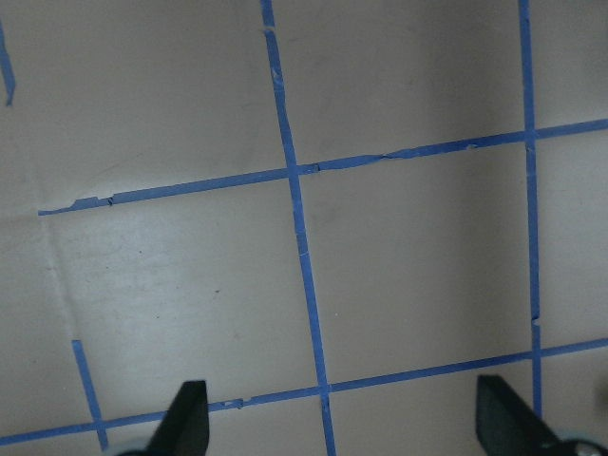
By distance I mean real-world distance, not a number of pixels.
The point at (272, 345) lies at a distance from the point at (229, 161) of about 19.8 cm.
As far as I can tell, the point at (346, 323) is 46.9 cm from the camera.
The distance from the camera to the point at (262, 294) is 45.7 cm.
Seen from the camera, the point at (229, 161) lies at a depth of 42.8 cm.
The distance from the camera to the point at (270, 133) is 42.5 cm.
